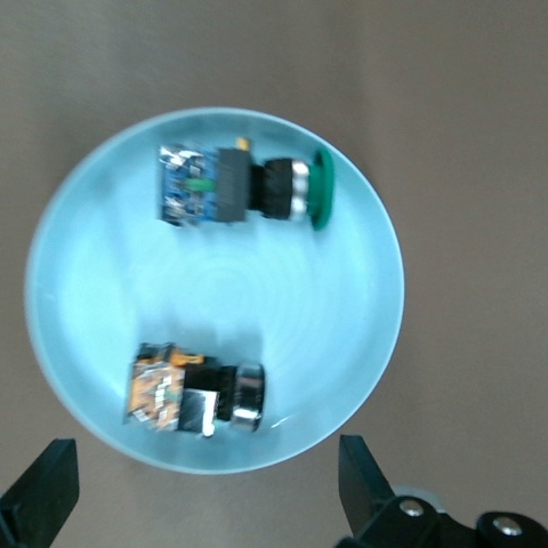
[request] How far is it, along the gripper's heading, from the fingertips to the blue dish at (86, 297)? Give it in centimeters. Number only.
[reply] 6.7
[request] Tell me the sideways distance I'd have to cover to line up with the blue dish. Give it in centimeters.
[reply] left 6.8
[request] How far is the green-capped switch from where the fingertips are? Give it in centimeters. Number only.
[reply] 10.6
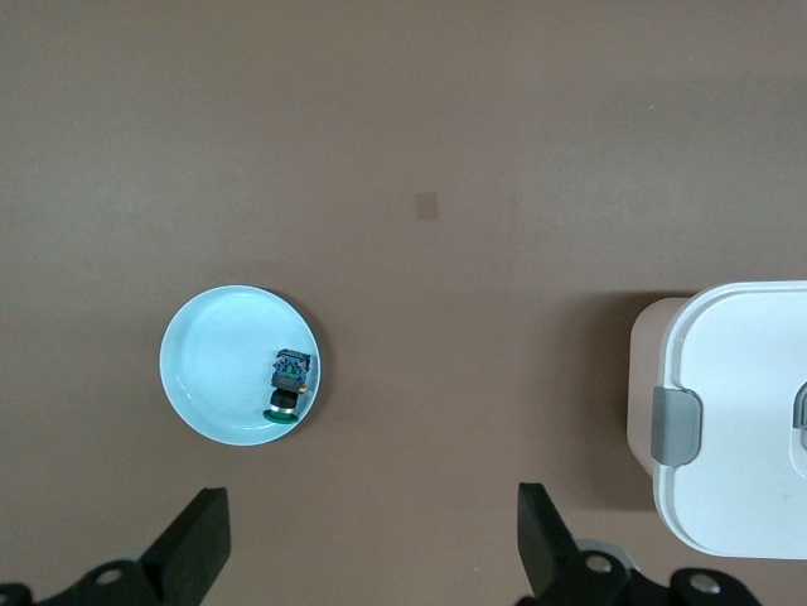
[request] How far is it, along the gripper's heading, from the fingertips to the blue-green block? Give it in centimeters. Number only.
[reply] 37.1
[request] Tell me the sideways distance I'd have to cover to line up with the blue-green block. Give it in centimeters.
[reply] left 12.2
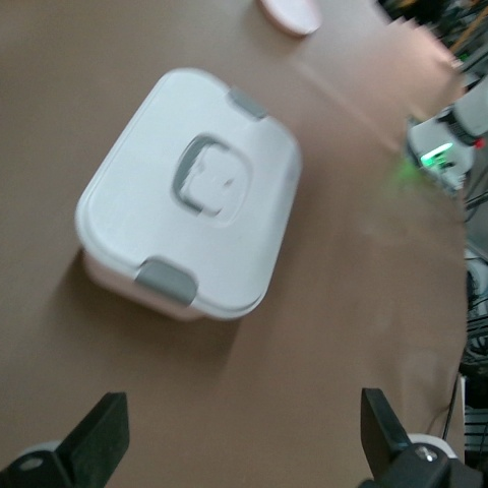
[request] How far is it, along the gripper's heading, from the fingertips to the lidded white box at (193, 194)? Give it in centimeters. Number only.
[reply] 33.3
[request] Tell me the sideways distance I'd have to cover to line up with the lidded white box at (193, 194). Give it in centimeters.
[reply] left 8.6
